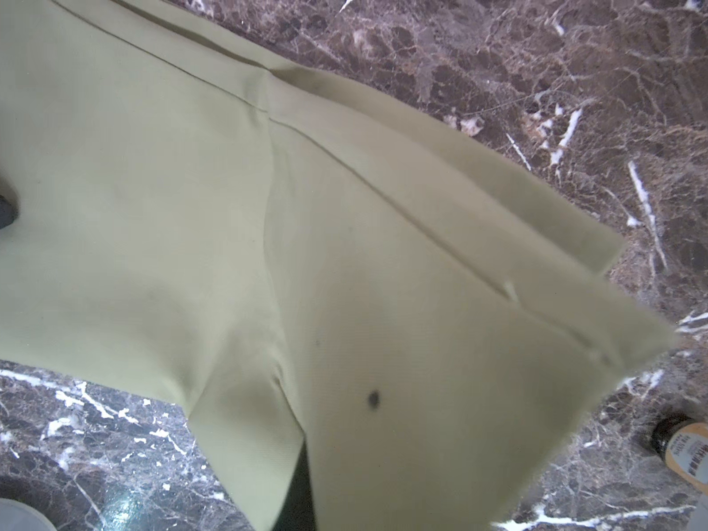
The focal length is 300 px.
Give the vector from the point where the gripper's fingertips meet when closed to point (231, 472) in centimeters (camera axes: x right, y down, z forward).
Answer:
(-8.8, 9.7, 12.8)

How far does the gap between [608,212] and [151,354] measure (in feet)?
1.140

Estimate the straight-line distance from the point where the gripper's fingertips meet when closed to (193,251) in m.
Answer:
0.149

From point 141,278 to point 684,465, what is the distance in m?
0.428

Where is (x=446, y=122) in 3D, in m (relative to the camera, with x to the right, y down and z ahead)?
(0.064, -0.093, 0.209)

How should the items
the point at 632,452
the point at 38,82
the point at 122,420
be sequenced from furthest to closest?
the point at 632,452 > the point at 122,420 > the point at 38,82

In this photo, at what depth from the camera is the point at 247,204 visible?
0.190 metres

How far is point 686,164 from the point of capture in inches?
9.19

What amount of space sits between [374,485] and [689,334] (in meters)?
0.306

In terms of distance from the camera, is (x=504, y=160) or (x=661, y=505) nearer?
(x=504, y=160)

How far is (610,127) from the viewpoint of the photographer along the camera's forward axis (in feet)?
0.730

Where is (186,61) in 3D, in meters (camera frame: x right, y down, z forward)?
(-0.104, -0.118, 0.179)

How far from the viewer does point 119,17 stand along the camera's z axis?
0.174 meters

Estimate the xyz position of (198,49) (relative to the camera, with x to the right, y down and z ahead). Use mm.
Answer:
(-96, -125, 179)

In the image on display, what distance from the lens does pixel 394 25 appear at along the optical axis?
19.6 centimetres

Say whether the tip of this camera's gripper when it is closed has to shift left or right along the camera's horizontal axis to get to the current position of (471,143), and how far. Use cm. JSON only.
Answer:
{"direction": "right", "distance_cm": 8.6}

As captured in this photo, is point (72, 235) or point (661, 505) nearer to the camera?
point (72, 235)

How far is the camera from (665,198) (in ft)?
0.774

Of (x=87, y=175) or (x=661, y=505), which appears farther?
(x=661, y=505)

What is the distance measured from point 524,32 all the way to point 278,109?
0.173m

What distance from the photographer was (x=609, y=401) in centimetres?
25.9

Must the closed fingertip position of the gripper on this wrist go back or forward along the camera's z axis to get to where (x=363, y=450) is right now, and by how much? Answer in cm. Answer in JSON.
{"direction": "forward", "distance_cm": 4.3}

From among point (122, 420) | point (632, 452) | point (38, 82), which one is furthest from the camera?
point (632, 452)

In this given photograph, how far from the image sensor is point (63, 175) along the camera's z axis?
176 mm

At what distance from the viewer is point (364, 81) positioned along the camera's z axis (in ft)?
0.652

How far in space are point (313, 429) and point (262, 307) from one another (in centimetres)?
7.9

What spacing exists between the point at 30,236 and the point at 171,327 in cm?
10.0
